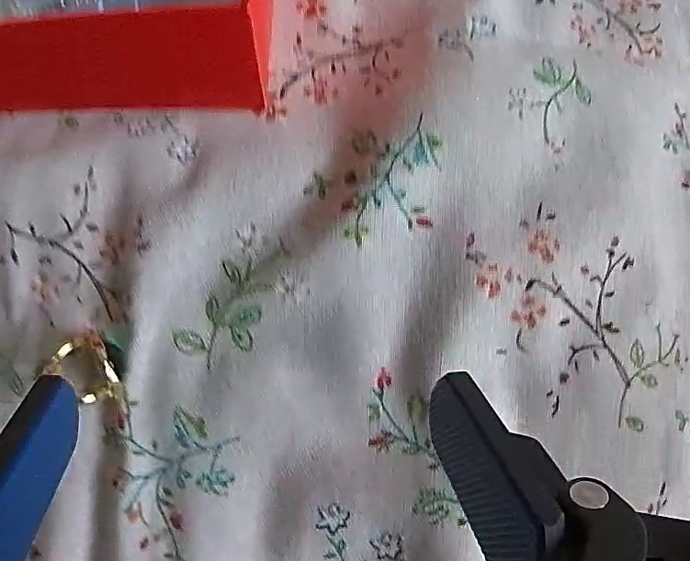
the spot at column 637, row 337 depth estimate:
6.5 inches
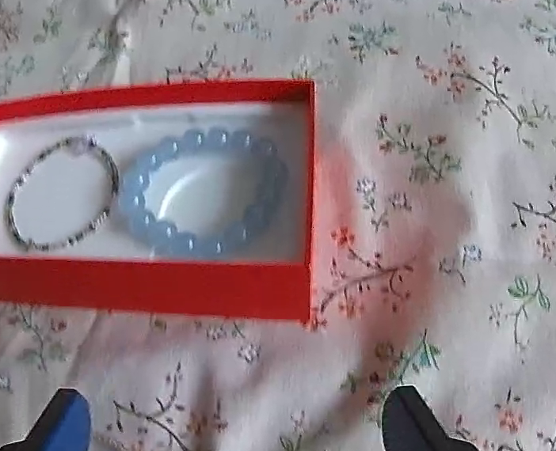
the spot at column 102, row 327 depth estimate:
8.6 inches
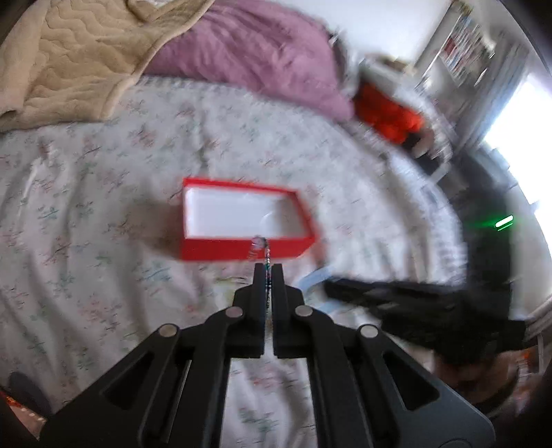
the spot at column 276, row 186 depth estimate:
15.7 inches
